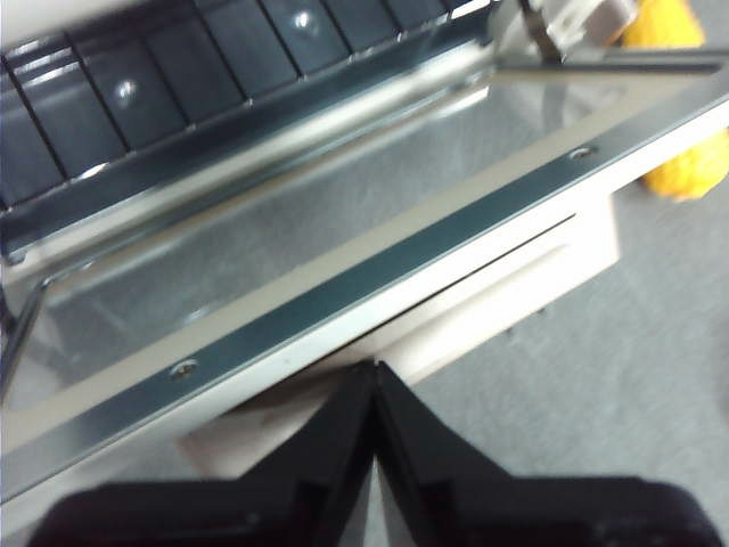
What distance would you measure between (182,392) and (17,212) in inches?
6.96

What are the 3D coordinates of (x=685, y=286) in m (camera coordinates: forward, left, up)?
(0.335, -0.201, -0.008)

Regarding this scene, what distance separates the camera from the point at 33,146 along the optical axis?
0.231 metres

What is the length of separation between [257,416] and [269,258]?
0.153 m

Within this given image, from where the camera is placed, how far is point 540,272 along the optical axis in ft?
0.542

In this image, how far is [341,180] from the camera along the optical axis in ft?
0.977

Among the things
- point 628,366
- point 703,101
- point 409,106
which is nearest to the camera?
point 703,101

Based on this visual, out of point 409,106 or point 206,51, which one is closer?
point 206,51

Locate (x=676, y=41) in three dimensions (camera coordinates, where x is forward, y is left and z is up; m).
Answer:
(0.313, -0.183, 0.140)

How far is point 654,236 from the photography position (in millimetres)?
336

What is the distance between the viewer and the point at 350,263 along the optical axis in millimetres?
137

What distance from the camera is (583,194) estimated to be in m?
0.131

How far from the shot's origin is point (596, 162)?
0.438 ft

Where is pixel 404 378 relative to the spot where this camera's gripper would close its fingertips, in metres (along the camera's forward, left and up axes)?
(0.038, -0.009, -0.003)

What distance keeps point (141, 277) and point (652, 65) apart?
0.245 metres

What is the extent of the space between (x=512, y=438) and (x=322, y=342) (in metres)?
0.223

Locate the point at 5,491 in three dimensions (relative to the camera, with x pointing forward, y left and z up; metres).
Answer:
(0.105, 0.075, -0.045)

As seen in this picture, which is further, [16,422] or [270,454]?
[16,422]

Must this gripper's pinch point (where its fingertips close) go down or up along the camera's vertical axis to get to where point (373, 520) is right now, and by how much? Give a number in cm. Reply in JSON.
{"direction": "down", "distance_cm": 10.6}

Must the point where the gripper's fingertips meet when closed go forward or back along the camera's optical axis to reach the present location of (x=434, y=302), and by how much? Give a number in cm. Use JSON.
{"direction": "forward", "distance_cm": 3.1}

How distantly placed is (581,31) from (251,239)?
0.201 meters

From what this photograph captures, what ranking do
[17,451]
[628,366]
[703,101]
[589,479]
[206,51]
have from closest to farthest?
[589,479]
[17,451]
[703,101]
[206,51]
[628,366]

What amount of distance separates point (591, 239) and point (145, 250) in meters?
0.210

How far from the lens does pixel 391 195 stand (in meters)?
0.304

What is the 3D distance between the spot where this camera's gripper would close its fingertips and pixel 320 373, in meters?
0.027

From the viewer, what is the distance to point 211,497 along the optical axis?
55mm

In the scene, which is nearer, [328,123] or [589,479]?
[589,479]
